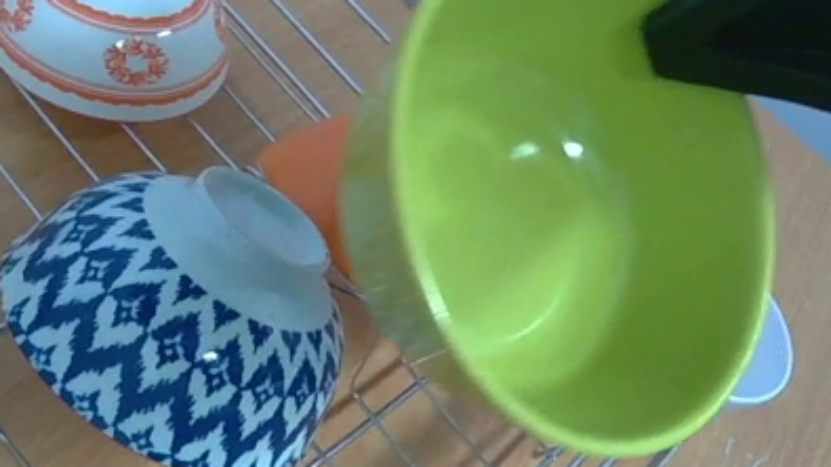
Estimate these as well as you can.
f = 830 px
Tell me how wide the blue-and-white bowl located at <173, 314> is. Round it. about 10 centimeters
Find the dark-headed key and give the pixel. no dark-headed key visible
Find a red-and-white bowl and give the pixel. <108, 9>
